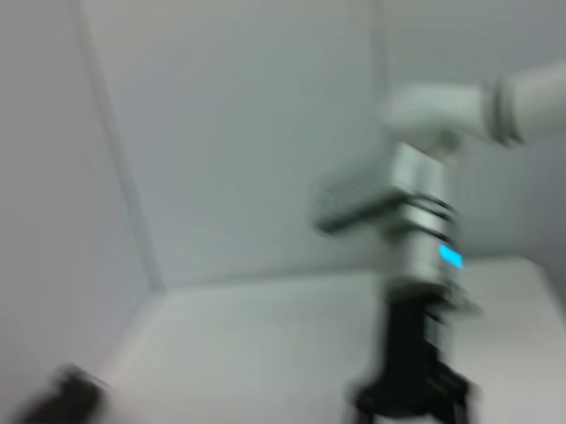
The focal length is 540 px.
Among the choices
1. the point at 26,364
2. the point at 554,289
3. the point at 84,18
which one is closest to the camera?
the point at 26,364

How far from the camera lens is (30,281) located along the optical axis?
0.603 metres

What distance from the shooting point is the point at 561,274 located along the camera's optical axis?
0.824 m

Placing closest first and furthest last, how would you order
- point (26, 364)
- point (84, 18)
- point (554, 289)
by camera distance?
point (26, 364) < point (84, 18) < point (554, 289)

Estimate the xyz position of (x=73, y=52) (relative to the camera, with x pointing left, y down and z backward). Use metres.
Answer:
(0.267, -0.214, -0.716)

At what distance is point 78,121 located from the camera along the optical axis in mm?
714

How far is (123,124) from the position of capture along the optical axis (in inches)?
30.34

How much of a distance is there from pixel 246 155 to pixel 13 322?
372mm

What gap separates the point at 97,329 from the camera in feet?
2.405

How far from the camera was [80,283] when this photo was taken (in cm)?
69.5

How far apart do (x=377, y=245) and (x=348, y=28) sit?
32.7 cm

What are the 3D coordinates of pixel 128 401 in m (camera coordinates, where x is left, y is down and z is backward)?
(0.175, 0.220, -0.639)

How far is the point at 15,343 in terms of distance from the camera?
57.5 cm

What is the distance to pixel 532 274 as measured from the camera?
735 millimetres

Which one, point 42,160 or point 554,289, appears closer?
point 42,160

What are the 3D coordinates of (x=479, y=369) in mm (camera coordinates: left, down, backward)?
(-219, 168, -587)

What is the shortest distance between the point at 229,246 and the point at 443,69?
0.406 meters

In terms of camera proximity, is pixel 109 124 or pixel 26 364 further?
pixel 109 124

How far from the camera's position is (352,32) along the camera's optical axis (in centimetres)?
70.2

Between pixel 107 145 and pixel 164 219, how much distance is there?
140 mm

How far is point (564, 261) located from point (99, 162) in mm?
696

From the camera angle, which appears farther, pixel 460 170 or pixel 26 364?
pixel 460 170

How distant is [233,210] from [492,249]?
15.47 inches
